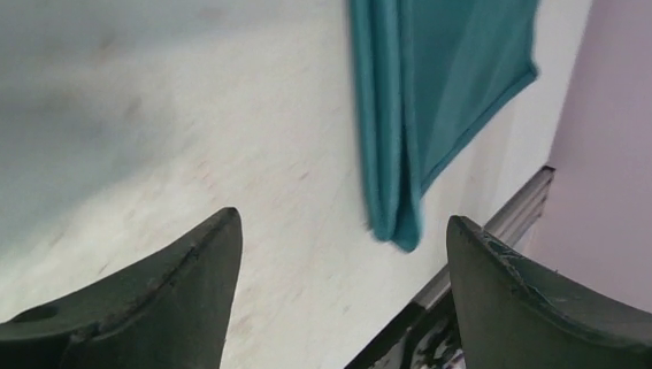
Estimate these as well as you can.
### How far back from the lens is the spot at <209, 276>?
11.5 cm

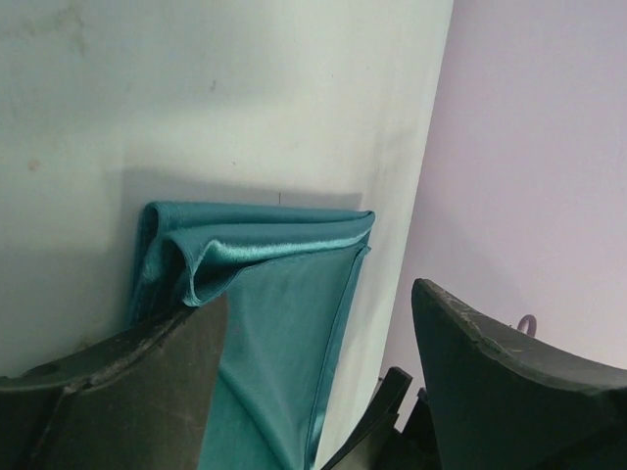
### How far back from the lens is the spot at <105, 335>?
10.6 cm

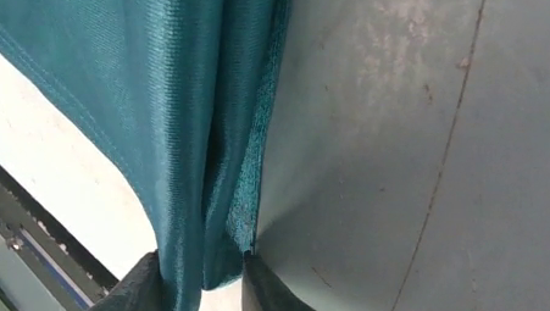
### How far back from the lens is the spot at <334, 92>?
9.6 cm

